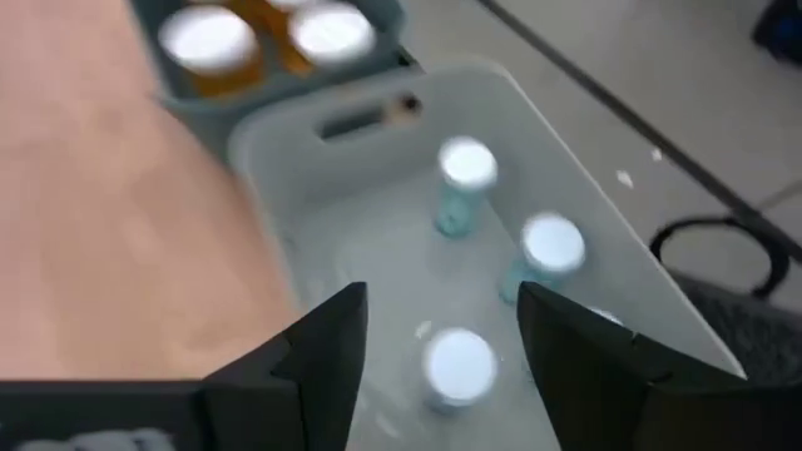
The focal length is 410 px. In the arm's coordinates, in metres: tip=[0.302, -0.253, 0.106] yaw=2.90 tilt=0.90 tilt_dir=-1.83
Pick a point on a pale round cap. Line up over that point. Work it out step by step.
Pale round cap: pixel (460, 368)
Spot straight below the gripper: (426, 349)
Error right in the image ≈ 0.013 m
Error up in the image ≈ -0.007 m
Image right, in the arm's axes = (cos(yaw), sin(yaw)) = (cos(2.90), sin(2.90)) = (-0.971, 0.239)
Image up, in the arm's axes = (-sin(yaw), cos(yaw)) = (-0.239, -0.971)
Move = error right * image right + error up * image up = 0.013 * (-0.971, 0.239) + (-0.007) * (-0.239, -0.971) = (-0.011, 0.010) m
New position = tip + move = (0.302, -0.253) + (-0.011, 0.010) = (0.291, -0.243) m
Distance to move = sqrt((-0.011)^2 + 0.010^2) = 0.015 m
Lined up already (within 0.02 m)? 0.015 < 0.02, so yes
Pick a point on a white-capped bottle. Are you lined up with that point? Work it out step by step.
White-capped bottle: pixel (549, 258)
Spot straight below the gripper: (426, 349)
Error right in the image ≈ 0.053 m
Error up in the image ≈ 0.038 m
Image right, in the arm's axes = (cos(yaw), sin(yaw)) = (cos(2.90), sin(2.90)) = (-0.971, 0.239)
Image up, in the arm's axes = (-sin(yaw), cos(yaw)) = (-0.239, -0.971)
Move = error right * image right + error up * image up = 0.053 * (-0.971, 0.239) + 0.038 * (-0.239, -0.971) = (-0.061, -0.024) m
New position = tip + move = (0.302, -0.253) + (-0.061, -0.024) = (0.241, -0.277) m
Distance to move = sqrt((-0.061)^2 + (-0.024)^2) = 0.066 m
Lined up (within 0.02 m)? 0.066 >= 0.02, so no
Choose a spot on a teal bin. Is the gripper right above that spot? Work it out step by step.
Teal bin: pixel (209, 117)
Spot straight below the gripper: (426, 349)
Error right in the image ≈ -0.102 m
Error up in the image ≈ 0.105 m
Image right, in the arm's axes = (cos(yaw), sin(yaw)) = (cos(2.90), sin(2.90)) = (-0.971, 0.239)
Image up, in the arm's axes = (-sin(yaw), cos(yaw)) = (-0.239, -0.971)
Move = error right * image right + error up * image up = -0.102 * (-0.971, 0.239) + 0.105 * (-0.239, -0.971) = (0.074, -0.126) m
New position = tip + move = (0.302, -0.253) + (0.074, -0.126) = (0.376, -0.379) m
Distance to move = sqrt(0.074^2 + (-0.126)^2) = 0.146 m
Lined up (within 0.02 m)? 0.146 >= 0.02, so no
